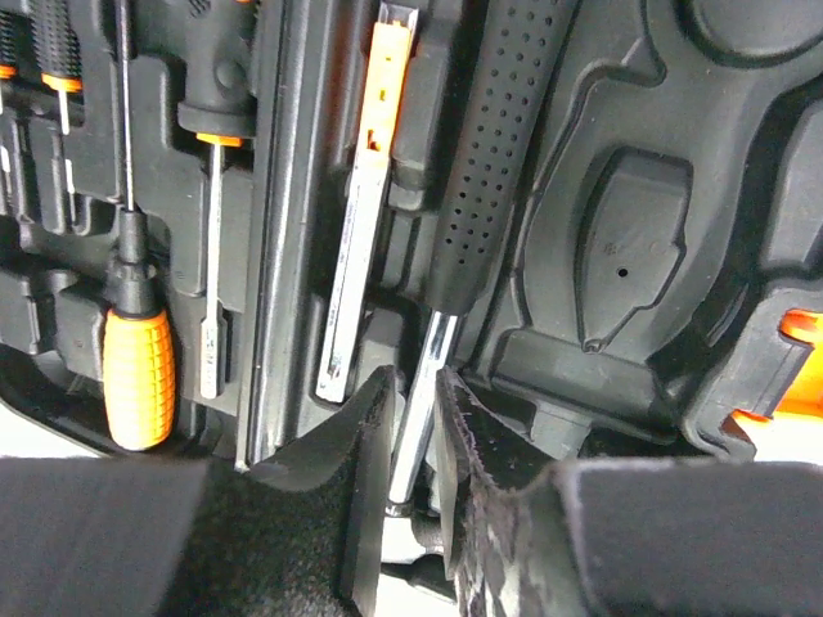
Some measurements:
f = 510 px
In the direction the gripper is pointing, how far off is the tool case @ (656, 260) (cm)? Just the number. 2.0
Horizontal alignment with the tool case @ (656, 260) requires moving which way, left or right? right
